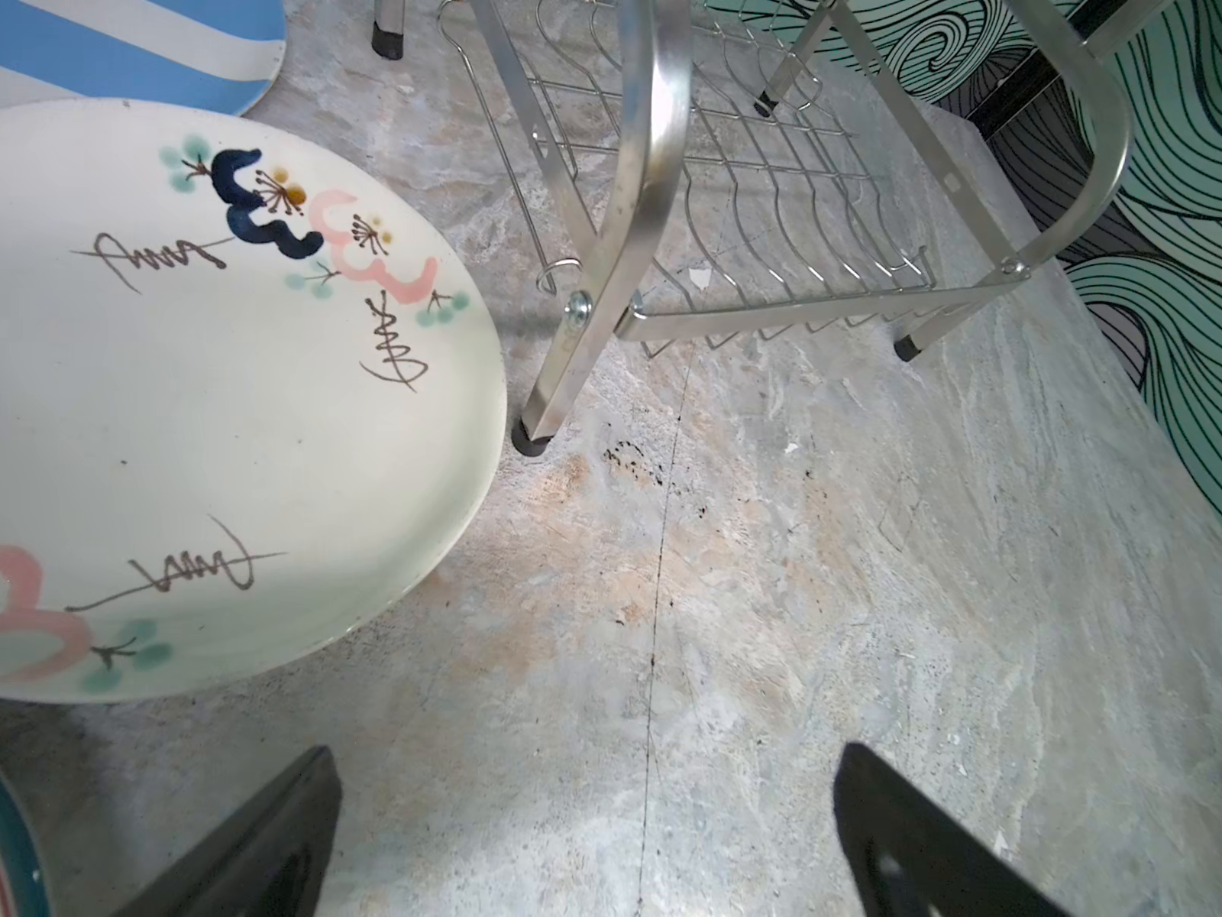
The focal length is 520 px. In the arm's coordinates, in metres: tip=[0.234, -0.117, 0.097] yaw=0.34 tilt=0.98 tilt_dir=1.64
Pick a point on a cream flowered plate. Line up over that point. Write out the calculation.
Cream flowered plate: pixel (182, 396)
Where the gripper would land: (478, 759)
Error right in the picture ~ -0.110 m
Error up in the picture ~ 0.103 m
Picture right, in the arm's axes = (cos(yaw), sin(yaw)) = (cos(0.34), sin(0.34)) = (0.943, 0.333)
Picture up, in the arm's axes = (-sin(yaw), cos(yaw)) = (-0.333, 0.943)
Move = error right * picture right + error up * picture up = -0.110 * (0.943, 0.333) + 0.103 * (-0.333, 0.943) = (-0.138, 0.060) m
Target = tip + move = (0.234, -0.117) + (-0.138, 0.060) = (0.096, -0.057) m
Length of the move = sqrt((-0.138)**2 + 0.060**2) = 0.150 m
Lined up already (within 0.02 m)? 0.150 >= 0.02, so no
